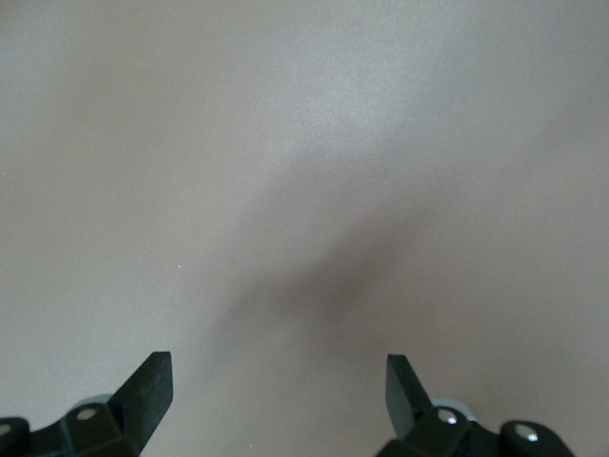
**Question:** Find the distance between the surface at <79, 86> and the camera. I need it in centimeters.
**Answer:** 27.0 centimeters

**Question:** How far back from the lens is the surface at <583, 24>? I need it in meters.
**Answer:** 0.232 meters

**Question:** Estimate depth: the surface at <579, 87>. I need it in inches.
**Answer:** 9.4 inches

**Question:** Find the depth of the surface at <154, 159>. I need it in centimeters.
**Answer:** 27.5 centimeters

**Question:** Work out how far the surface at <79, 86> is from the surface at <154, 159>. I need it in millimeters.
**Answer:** 77 millimeters

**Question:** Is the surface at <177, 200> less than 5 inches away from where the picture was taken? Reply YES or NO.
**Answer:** NO

